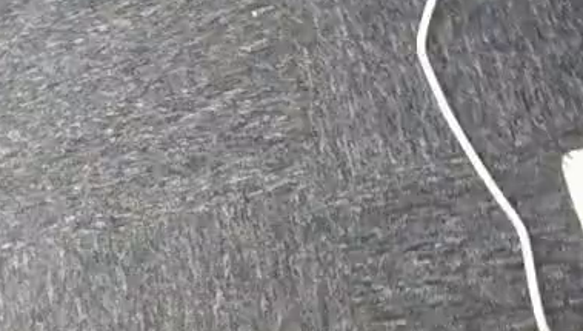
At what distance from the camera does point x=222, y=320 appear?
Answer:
0.65m
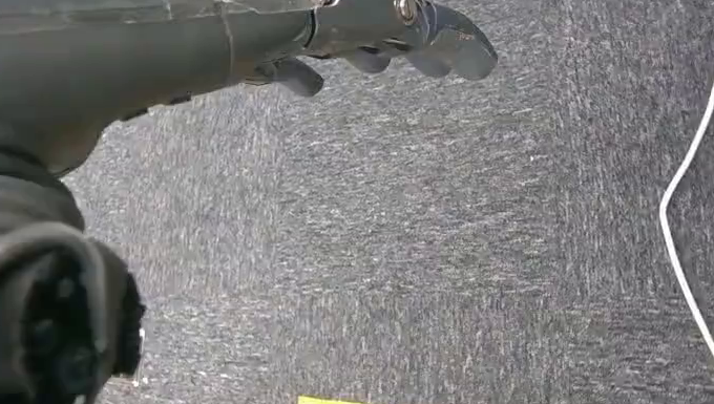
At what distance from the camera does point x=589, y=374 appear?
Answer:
0.50m
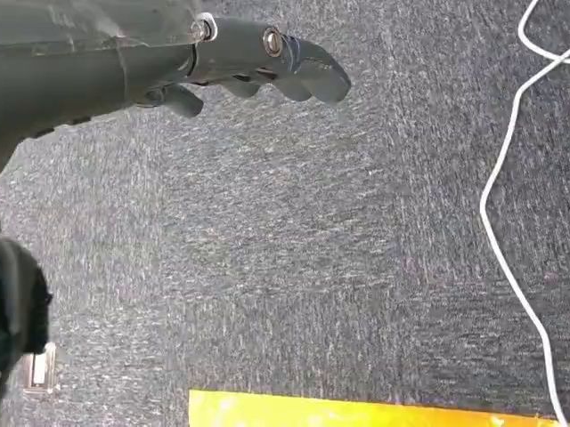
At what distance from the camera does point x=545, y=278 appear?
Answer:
0.50m
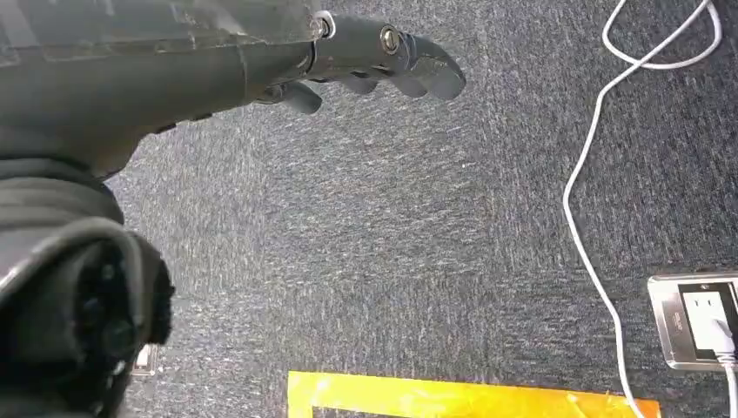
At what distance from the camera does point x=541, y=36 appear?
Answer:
0.63m
